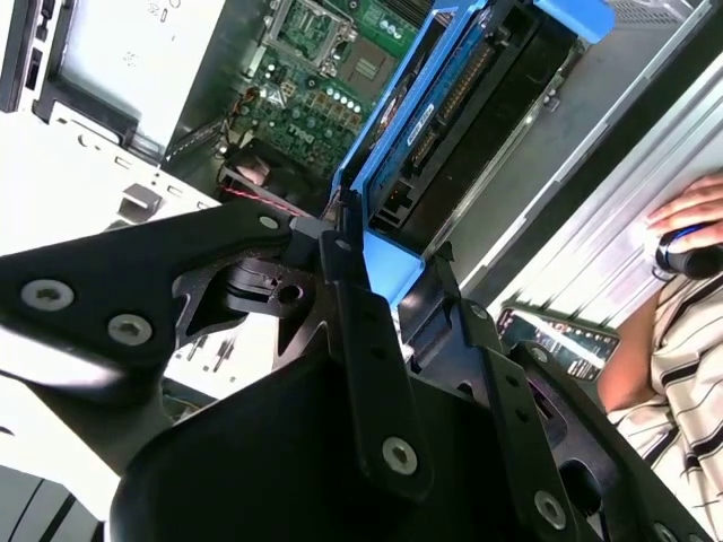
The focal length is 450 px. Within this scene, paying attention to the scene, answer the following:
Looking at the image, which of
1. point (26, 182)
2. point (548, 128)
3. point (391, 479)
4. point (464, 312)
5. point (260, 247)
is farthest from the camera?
point (26, 182)

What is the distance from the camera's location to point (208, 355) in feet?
1.93

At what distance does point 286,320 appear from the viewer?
11.2 centimetres

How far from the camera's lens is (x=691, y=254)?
1.490 feet

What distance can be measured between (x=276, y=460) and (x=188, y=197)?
277mm

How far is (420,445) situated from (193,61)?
286 millimetres

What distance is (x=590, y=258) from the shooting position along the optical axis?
0.51 m

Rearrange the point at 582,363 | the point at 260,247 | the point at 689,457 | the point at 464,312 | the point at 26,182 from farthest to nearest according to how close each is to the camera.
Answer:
the point at 689,457 > the point at 582,363 > the point at 26,182 > the point at 464,312 > the point at 260,247

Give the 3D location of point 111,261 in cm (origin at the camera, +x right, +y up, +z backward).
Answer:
(-4.2, 0.1, -7.6)

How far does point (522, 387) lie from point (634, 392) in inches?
31.34

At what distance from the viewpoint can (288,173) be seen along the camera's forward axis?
37.1 cm

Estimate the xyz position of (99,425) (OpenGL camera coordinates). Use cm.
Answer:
(-3.7, -2.2, -6.3)

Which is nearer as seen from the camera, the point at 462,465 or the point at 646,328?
the point at 462,465

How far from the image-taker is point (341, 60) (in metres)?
0.40

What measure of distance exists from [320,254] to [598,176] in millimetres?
249

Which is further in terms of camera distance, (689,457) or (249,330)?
(689,457)

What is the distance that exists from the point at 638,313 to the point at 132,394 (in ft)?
2.52

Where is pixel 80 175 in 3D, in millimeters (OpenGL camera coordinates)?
(-305, 102, -484)

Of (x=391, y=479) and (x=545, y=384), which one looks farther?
(x=545, y=384)

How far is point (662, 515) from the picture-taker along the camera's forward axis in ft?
0.27

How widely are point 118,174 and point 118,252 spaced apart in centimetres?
26.1

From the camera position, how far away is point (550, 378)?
0.11m

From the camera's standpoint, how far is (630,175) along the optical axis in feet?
1.52
